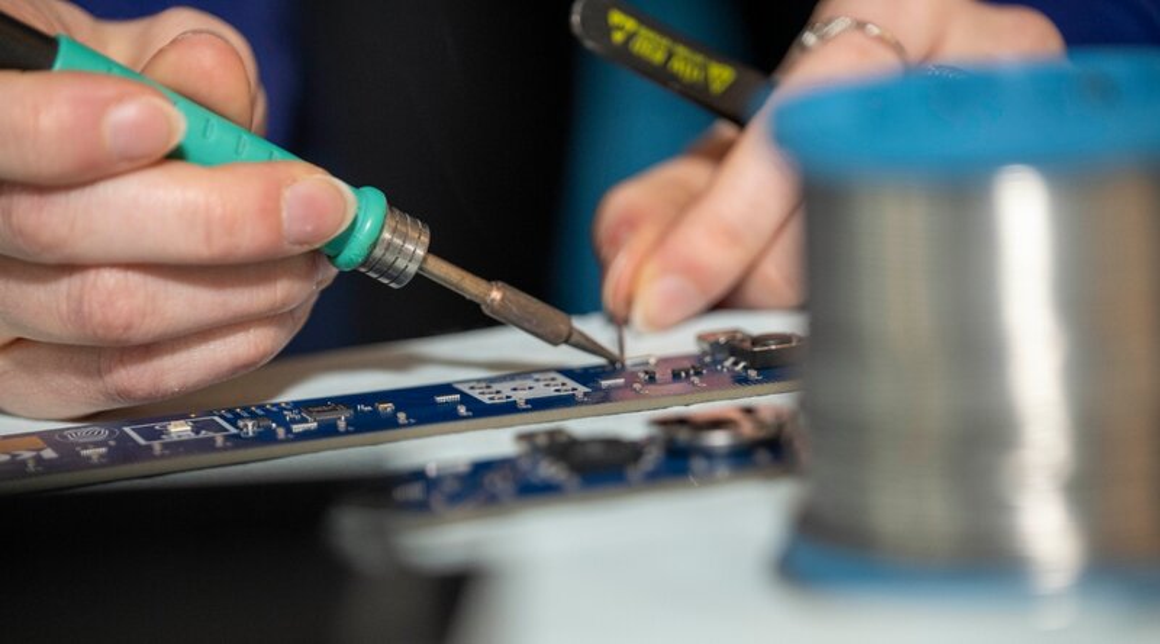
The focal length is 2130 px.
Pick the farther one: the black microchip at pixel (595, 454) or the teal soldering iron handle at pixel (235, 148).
the teal soldering iron handle
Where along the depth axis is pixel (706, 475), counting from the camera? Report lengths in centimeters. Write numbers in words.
thirty-three centimetres
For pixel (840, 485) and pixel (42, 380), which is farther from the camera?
pixel (42, 380)
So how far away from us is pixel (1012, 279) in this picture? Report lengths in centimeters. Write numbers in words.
twenty-nine centimetres
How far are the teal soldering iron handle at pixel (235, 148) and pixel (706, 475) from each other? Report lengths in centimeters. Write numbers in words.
thirteen centimetres
